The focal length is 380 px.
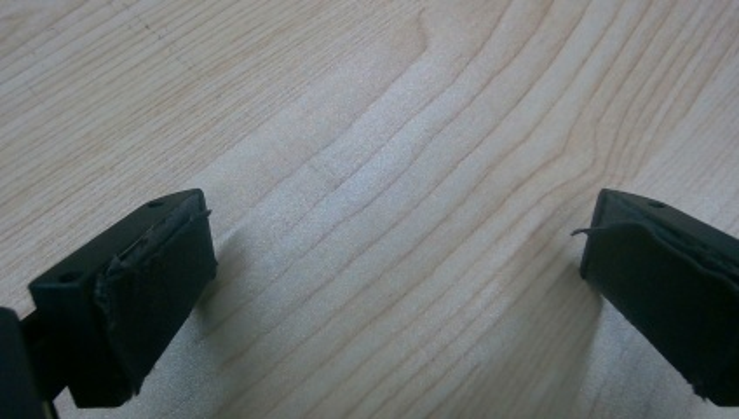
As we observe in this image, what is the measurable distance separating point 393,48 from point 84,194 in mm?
102

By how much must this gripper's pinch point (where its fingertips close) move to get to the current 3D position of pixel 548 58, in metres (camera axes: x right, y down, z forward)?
(0.048, -0.056, 0.011)

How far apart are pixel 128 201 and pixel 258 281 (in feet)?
0.145

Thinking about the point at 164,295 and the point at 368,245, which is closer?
the point at 164,295

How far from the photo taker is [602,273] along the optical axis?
80 millimetres

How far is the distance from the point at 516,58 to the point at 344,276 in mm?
90

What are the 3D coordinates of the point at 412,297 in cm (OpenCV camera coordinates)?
(1.1, 2.2, 9.3)

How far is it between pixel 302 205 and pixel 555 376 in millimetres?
74

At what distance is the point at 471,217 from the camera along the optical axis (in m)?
0.101

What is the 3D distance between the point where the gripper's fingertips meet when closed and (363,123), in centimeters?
3.4

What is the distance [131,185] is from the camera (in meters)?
0.104

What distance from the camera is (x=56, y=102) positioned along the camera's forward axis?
115 mm

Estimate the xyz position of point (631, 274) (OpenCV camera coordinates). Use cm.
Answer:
(5.1, 1.3, 7.2)

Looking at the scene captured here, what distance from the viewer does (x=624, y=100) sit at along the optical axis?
11.7 centimetres

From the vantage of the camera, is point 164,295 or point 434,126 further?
point 434,126

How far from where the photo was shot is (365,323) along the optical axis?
0.296ft

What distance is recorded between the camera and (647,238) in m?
0.068

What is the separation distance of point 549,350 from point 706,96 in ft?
0.320

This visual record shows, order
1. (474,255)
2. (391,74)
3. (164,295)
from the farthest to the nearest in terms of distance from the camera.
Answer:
(391,74) → (474,255) → (164,295)

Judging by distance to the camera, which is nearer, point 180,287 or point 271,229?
point 180,287

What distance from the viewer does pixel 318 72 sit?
12.0 centimetres

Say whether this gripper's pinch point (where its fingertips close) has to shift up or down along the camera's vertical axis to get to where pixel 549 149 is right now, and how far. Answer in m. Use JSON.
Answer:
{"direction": "up", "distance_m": 0.024}

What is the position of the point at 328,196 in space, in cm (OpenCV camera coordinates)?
(-1.1, -0.3, 10.3)

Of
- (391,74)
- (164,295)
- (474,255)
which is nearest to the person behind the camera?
(164,295)

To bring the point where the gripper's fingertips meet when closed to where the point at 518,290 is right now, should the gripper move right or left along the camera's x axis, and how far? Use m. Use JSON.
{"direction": "right", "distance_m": 0.027}

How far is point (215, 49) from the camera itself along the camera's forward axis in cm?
12.4

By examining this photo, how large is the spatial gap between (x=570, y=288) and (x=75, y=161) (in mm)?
139
